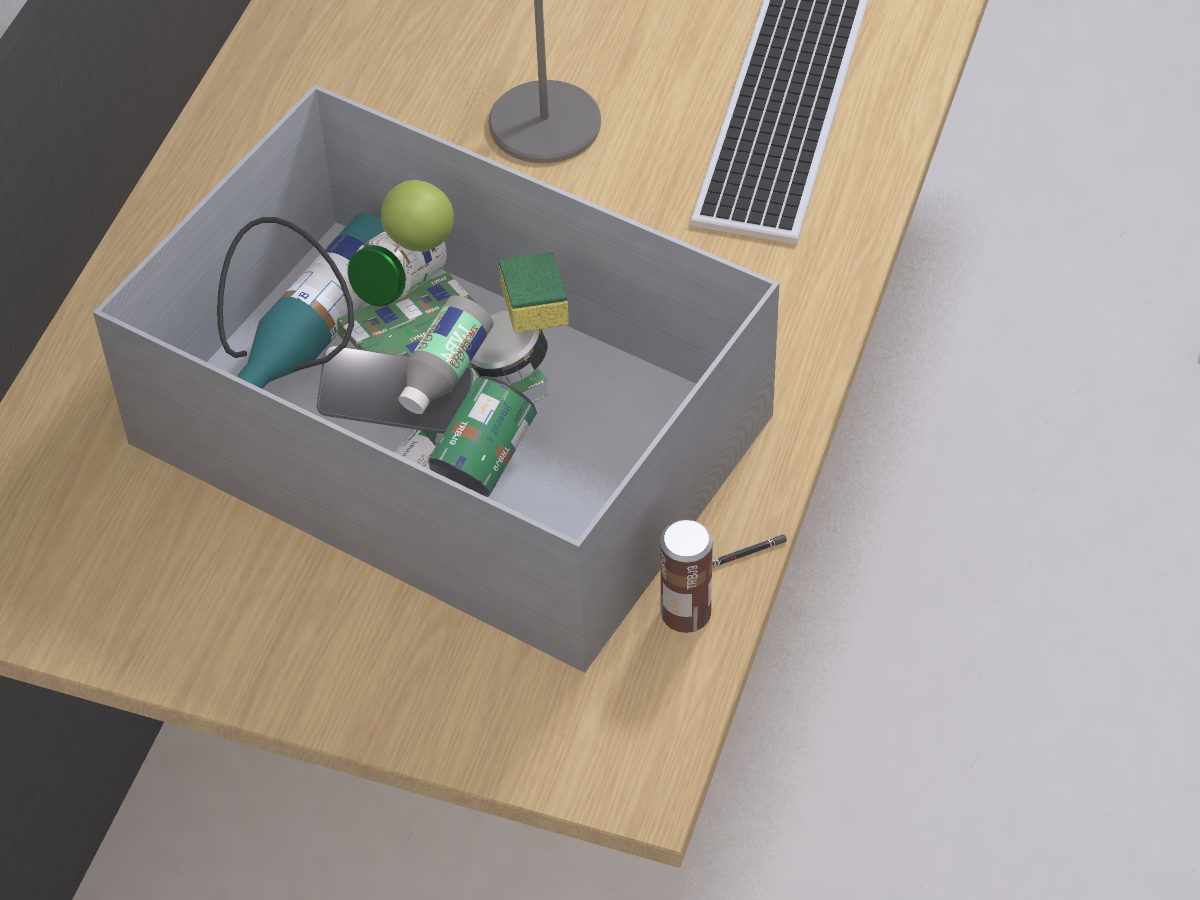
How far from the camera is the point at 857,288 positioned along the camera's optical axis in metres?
2.933

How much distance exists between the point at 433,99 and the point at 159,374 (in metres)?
0.660

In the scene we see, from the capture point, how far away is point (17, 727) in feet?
10.206

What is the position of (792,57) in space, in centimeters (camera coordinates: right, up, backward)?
(24.1, 49.2, -315.6)

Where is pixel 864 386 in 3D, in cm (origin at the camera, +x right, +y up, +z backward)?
(41.5, 10.0, -395.3)

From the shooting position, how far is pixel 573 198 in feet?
8.952

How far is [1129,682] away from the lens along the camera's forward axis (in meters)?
3.598

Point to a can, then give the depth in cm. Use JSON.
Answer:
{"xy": [483, 435], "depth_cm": 260.6}

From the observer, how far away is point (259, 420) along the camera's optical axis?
2608 mm

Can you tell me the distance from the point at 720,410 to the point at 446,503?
1.059ft

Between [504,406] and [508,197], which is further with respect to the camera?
[508,197]

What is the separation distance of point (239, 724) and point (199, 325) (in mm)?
499

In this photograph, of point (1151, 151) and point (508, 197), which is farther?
point (1151, 151)

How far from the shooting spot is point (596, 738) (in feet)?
8.392

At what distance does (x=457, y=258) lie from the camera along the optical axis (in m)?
2.928

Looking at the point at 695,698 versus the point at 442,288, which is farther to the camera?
the point at 442,288

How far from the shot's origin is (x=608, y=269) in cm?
278.3

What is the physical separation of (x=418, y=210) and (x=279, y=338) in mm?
225
